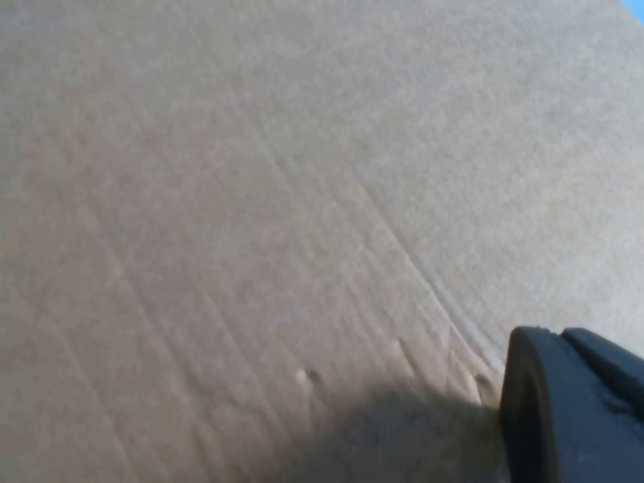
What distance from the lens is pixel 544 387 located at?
0.301ft

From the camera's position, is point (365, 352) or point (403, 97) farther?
point (403, 97)

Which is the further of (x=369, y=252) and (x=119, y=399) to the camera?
(x=369, y=252)

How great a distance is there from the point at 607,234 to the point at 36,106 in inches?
5.45

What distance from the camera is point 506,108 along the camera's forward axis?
177mm

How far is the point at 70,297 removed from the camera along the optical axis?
0.096 meters

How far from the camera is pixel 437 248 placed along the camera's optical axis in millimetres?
134

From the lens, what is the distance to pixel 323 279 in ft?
0.384

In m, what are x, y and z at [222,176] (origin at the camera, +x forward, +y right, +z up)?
(0.121, -0.020, 0.014)

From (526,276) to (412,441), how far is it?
0.054 metres

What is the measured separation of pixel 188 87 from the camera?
0.131 m

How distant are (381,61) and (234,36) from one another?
4.1 cm

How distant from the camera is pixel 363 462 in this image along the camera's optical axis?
0.329ft

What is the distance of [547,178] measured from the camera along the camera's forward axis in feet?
0.545

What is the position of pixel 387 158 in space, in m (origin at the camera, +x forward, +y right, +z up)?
(0.144, 0.015, 0.021)

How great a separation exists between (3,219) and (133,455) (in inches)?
1.70

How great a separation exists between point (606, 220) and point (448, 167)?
4.9 cm

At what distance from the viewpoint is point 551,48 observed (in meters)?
0.208

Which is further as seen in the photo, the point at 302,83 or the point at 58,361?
the point at 302,83

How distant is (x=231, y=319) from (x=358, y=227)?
36mm

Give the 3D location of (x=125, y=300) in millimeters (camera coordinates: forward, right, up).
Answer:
(99, -32, -8)
